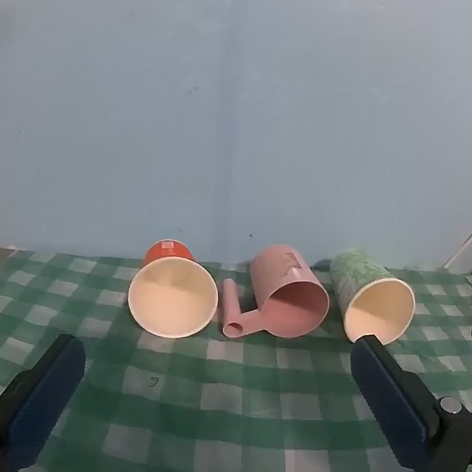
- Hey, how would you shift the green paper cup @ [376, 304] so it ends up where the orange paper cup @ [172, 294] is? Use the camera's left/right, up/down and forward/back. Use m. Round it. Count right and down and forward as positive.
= -0.24, -0.02, -0.02
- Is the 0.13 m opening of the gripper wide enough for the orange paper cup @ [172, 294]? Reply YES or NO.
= YES
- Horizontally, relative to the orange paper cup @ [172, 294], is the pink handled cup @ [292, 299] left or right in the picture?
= right
